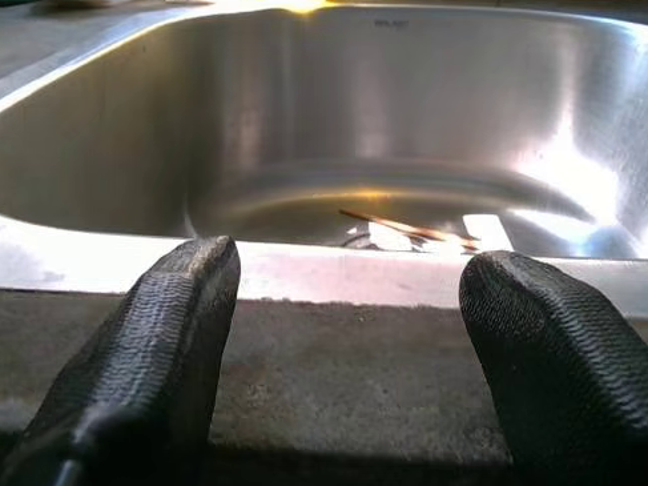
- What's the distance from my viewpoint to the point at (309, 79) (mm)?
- around 535 mm
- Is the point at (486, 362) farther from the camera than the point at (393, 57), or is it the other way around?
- the point at (393, 57)
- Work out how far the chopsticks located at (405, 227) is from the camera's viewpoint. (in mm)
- around 541 mm
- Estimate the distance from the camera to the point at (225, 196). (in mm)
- around 521 mm
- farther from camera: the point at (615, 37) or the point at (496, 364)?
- the point at (615, 37)
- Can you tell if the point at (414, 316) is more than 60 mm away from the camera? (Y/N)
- Y
